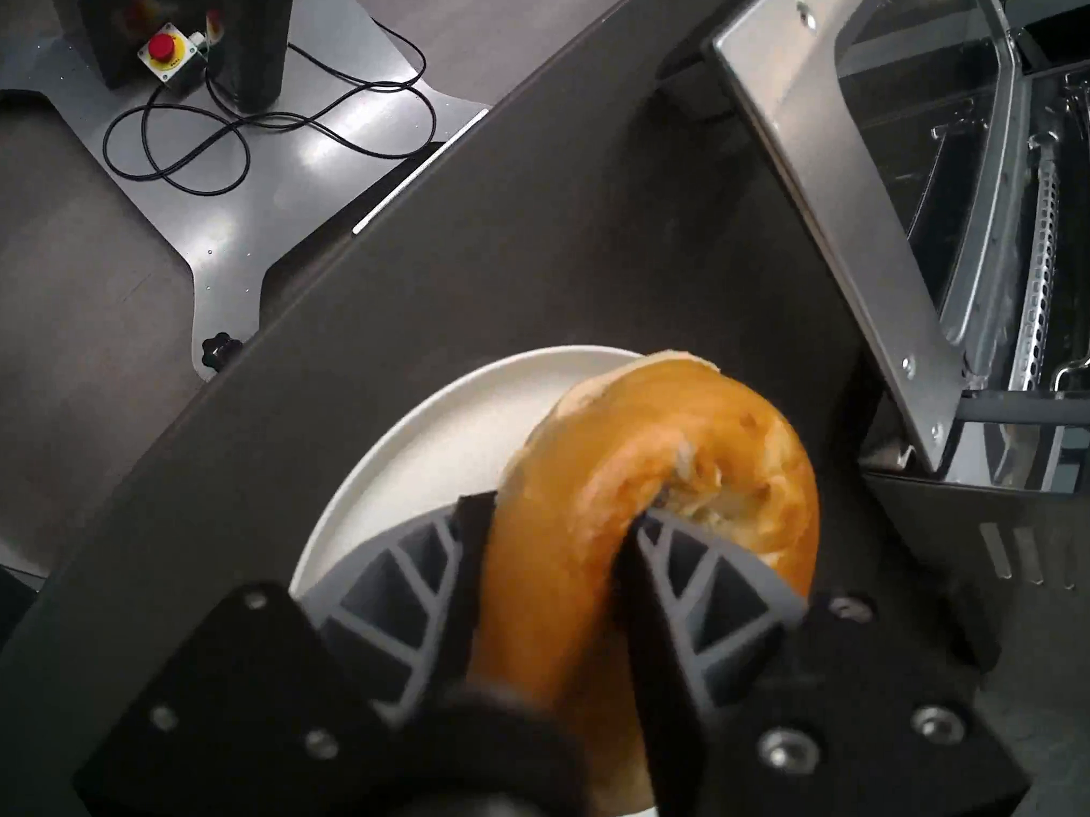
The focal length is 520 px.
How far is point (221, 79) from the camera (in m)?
0.758
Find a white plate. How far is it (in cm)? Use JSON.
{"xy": [451, 448], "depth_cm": 15.4}
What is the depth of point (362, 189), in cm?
89.3
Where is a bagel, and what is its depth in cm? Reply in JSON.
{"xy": [666, 429], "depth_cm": 11.0}
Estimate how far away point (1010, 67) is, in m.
0.321
